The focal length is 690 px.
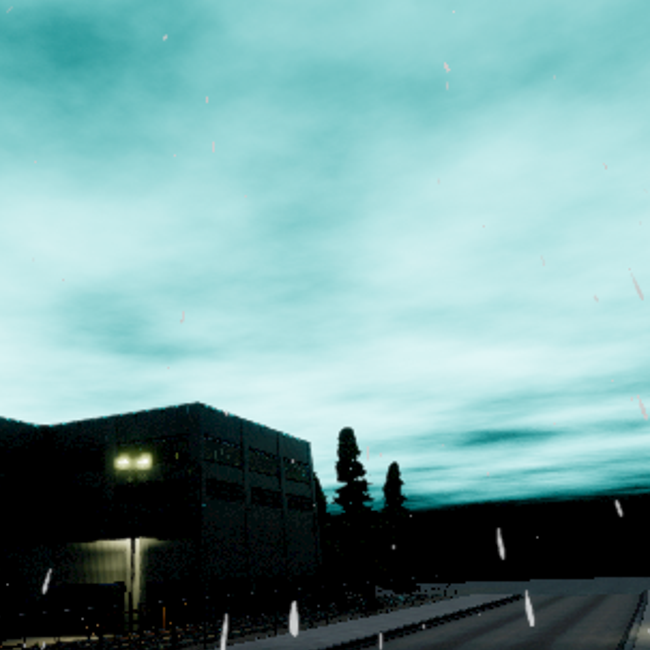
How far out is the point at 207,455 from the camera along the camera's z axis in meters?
57.5

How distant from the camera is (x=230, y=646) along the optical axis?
3490 centimetres

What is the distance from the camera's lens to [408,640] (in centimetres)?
3869

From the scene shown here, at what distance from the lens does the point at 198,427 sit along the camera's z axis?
5625 cm

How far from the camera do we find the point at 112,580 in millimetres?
46745

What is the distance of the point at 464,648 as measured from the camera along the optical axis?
34096mm

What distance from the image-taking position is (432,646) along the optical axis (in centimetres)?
3535
